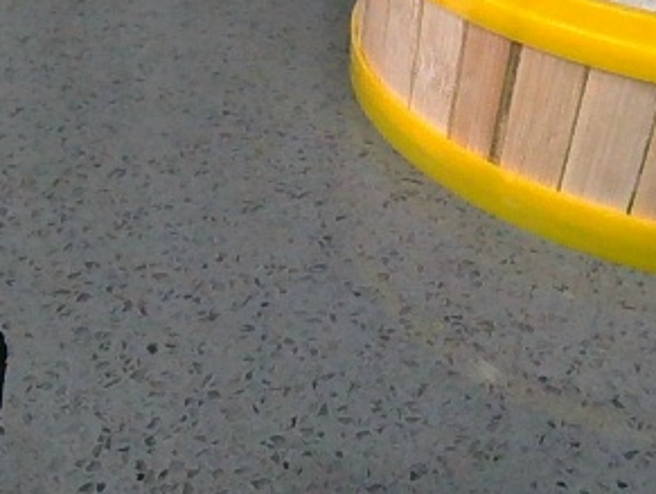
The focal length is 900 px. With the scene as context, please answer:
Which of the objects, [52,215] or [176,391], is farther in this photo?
[52,215]

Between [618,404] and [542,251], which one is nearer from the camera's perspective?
[618,404]

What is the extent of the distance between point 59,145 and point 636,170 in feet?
0.53

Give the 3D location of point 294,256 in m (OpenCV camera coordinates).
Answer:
(-0.009, 0.002, 0.231)

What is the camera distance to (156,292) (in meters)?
0.22

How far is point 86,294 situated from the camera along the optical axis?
0.21 meters

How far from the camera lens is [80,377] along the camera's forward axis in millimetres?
194

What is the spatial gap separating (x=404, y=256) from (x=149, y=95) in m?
0.11

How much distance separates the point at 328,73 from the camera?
31.1 centimetres

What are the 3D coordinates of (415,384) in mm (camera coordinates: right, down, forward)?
(19, 29, 200)

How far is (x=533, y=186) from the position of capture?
0.778ft

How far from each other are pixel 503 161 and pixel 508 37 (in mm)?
35

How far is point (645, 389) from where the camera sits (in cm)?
20.5

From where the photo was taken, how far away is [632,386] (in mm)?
205

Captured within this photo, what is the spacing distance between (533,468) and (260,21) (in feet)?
0.71

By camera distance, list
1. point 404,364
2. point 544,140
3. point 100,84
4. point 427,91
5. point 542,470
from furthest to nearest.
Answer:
1. point 100,84
2. point 427,91
3. point 544,140
4. point 404,364
5. point 542,470

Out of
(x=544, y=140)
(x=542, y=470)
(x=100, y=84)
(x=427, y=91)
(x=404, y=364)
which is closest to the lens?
(x=542, y=470)

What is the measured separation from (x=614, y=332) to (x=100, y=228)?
0.428 ft

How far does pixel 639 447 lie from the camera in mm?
191

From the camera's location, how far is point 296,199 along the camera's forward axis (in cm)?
25.1

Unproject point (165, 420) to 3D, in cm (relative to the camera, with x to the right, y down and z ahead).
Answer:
(-3.3, 3.5, 18.7)

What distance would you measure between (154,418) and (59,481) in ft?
0.07

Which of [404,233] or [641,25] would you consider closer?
[641,25]
